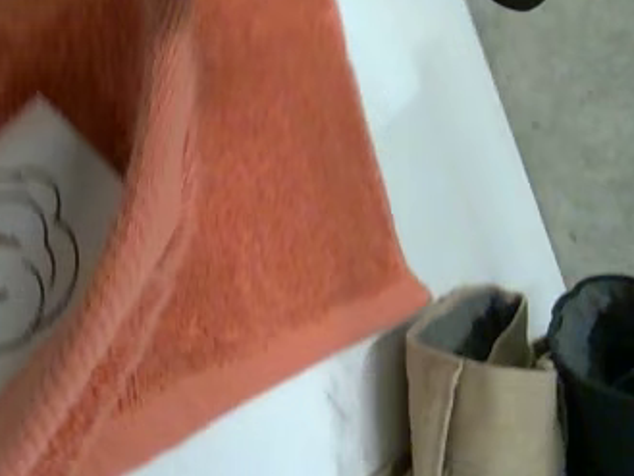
[request] Work out how far point (405, 178) is from the camera's viewpoint.
[reply] 40.1 cm
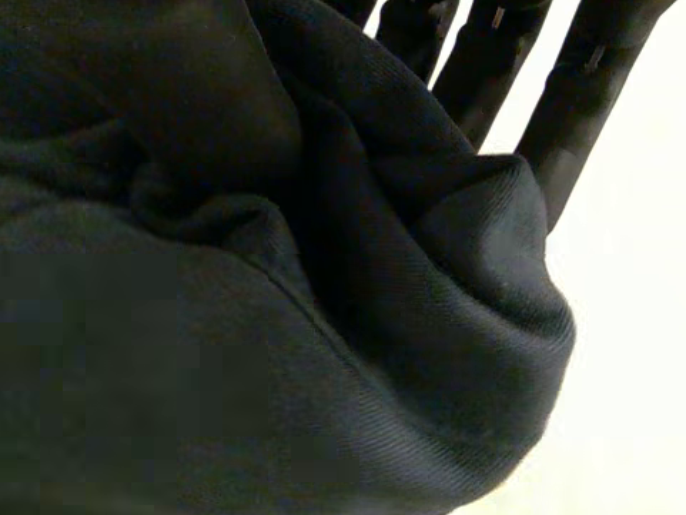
[request] Work out how far point (675, 174) is from the camera's viewpoint.
[reply] 52.1 cm
